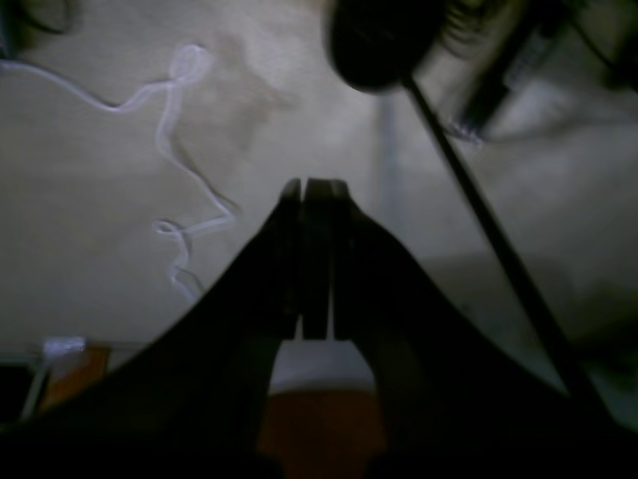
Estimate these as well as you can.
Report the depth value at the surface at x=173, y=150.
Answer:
Approximately 0.317 m
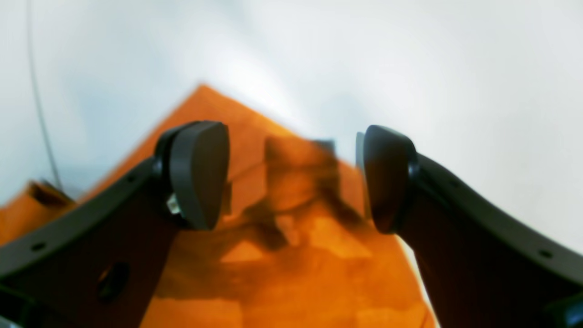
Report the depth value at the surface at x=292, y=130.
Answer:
Approximately 0.135 m
